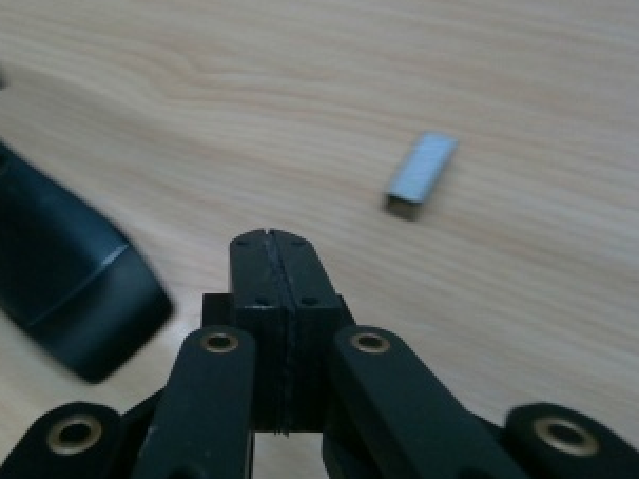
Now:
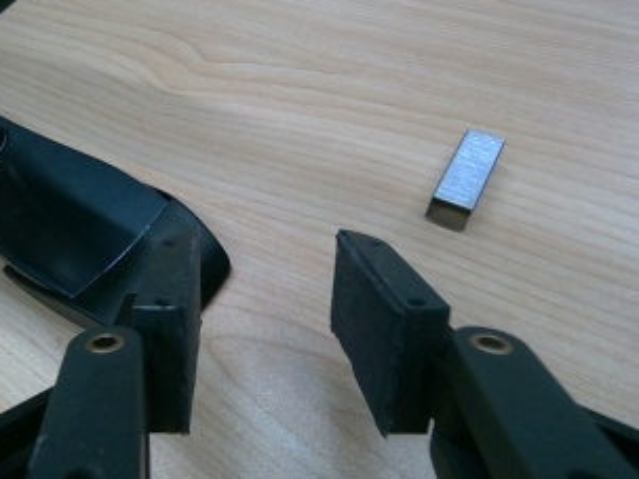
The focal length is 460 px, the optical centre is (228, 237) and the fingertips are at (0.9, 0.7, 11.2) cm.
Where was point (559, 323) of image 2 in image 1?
[489, 299]
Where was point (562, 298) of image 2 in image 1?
[494, 278]
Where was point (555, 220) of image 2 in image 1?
[497, 210]
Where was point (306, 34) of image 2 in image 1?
[292, 44]
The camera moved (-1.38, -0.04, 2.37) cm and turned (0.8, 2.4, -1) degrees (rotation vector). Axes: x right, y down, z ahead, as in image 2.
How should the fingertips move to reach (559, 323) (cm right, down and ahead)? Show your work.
Match in image 1: (489, 299)
Lens distortion: small
Without the rotation = (489, 299) rotated by (-0.8, -2.4, 1) degrees = (463, 308)
Disparity in x = 463 - 559 = -96 px
Pixels from centre = 463 - 228 = 235 px
Depth = (focal length × move right - pixels from centre × move ahead) / disparity = (460 × (-1.38) - 235 × 2.37) / (-96) = (-634.8 - 556.95) / (-96) = -1191.75 / (-96) = 12.4 cm
Right of the camera = (x - centre x) × depth / focal length = (559 - 228) × 12.4 / 460 = 8.9 cm
Down from the camera = (y - centre y) × depth / focal length = (323 - 237) × 12.4 / 460 = 2.3 cm
From the fingertips = (right, down, depth) - fingertips = (8.9, 2.3, 12.4) - (0.9, 0.7, 11.2) = (8.0, 1.6, 1.2) cm
Is that point where the fingertips would close? no
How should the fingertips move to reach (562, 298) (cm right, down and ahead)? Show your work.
Match in image 1: (494, 278)
Lens distortion: small
Without the rotation = (494, 278) rotated by (-0.8, -2.4, 1) degrees = (468, 288)
Disparity in x = 468 - 562 = -94 px
Pixels from centre = 468 - 228 = 240 px
Depth = (focal length × move right - pixels from centre × move ahead) / disparity = (460 × (-1.38) - 240 × 2.37) / (-94) = (-634.8 - 568.8) / (-94) = -1203.6 / (-94) = 12.8 cm
Right of the camera = (x - centre x) × depth / focal length = (562 - 228) × 12.8 / 460 = 9.3 cm
Down from the camera = (y - centre y) × depth / focal length = (298 - 237) × 12.8 / 460 = 1.7 cm
From the fingertips = (right, down, depth) - fingertips = (9.3, 1.7, 12.8) - (0.9, 0.7, 11.2) = (8.4, 1.0, 1.6) cm
Is that point where the fingertips would close? no
